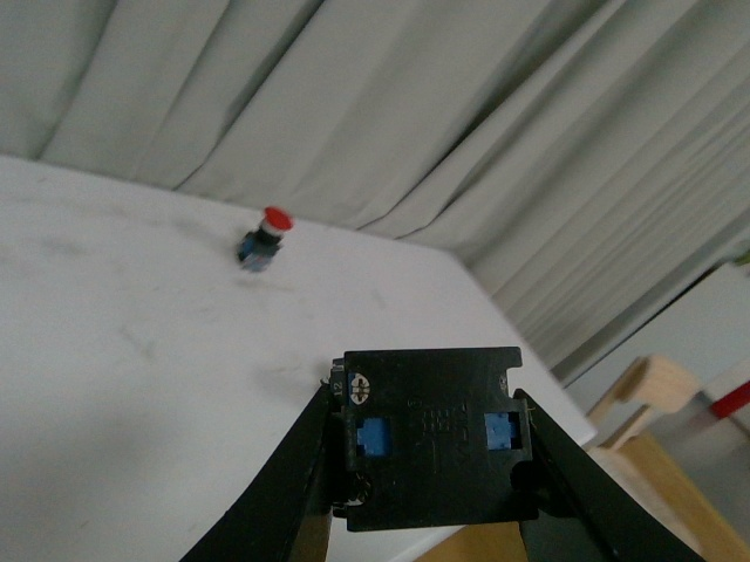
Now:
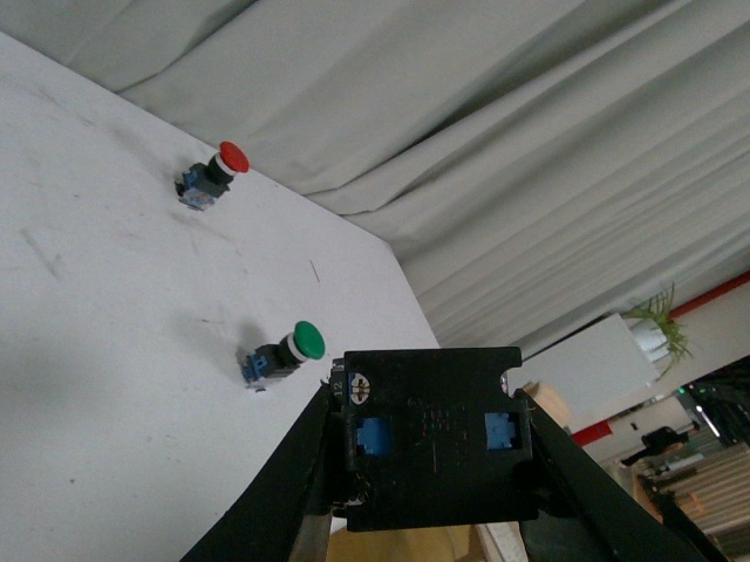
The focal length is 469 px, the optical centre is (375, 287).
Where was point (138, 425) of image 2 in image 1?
[238, 472]
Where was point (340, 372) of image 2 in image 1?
on the gripper
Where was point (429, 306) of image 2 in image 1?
[510, 301]
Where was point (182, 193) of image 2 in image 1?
[243, 261]
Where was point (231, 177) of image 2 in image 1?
[278, 237]
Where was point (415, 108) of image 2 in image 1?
[436, 124]
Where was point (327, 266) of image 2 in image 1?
[390, 291]
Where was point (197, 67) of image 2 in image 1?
[231, 150]
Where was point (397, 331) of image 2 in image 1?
[474, 337]
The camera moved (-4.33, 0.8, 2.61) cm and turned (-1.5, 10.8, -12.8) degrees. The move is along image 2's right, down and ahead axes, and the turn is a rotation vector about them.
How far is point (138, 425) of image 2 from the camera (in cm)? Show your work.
Same point in image 1: (238, 472)
Lens distortion: small
Corrected for the turn = (238, 472) rotated by (1.5, -10.8, 12.8) degrees = (97, 425)
Shift in x = 97 − 138 = -41 px
Pixels from centre = 97 − 375 = -278 px
Depth = (focal length × move right − pixels from centre × move ahead) ÷ shift = (469 × (-4.33) − (-278) × 2.61) ÷ (-41) = (-2030.77 − (-725.58)) ÷ (-41) = -1305.19 ÷ (-41) = 31.8 cm
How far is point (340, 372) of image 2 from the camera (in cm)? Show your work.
Same point in image 1: it moves with the camera, so can't triangulate
Depth ≈ 8.3 cm
